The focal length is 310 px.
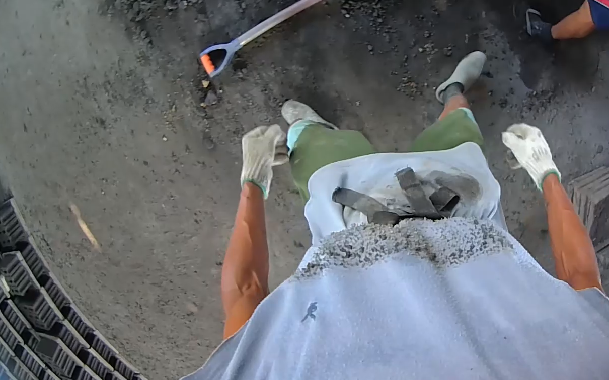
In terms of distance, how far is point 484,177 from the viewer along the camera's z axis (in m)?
0.377

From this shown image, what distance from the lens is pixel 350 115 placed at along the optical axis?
1186mm

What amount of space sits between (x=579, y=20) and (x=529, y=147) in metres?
0.713

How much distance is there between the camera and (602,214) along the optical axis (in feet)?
3.251

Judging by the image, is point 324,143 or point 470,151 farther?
point 324,143

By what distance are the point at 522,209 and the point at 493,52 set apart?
0.766 metres

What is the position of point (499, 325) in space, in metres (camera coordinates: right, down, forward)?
(0.128, 0.101, 0.171)

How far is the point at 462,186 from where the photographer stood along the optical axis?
1.173 feet

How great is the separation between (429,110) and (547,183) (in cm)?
81.4

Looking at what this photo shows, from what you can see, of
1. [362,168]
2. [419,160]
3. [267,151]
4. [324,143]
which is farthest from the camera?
[324,143]

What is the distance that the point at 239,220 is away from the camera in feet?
1.616

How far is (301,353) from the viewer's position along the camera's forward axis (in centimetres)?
20.8

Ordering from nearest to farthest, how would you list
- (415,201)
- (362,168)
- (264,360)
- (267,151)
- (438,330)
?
(438,330), (264,360), (415,201), (362,168), (267,151)

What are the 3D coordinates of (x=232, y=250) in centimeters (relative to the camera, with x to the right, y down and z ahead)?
(-11.1, 9.1, 45.2)

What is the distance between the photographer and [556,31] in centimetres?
78.1

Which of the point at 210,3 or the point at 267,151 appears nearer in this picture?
the point at 267,151

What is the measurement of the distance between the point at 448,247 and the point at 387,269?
0.071 m

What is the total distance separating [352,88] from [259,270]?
89.4 centimetres

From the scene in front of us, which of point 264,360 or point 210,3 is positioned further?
point 210,3

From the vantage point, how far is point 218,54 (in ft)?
3.590

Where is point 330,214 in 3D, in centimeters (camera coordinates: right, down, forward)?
(3.8, 3.6, 45.8)

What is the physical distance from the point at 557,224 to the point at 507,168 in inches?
39.64

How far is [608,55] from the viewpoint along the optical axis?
2.780ft
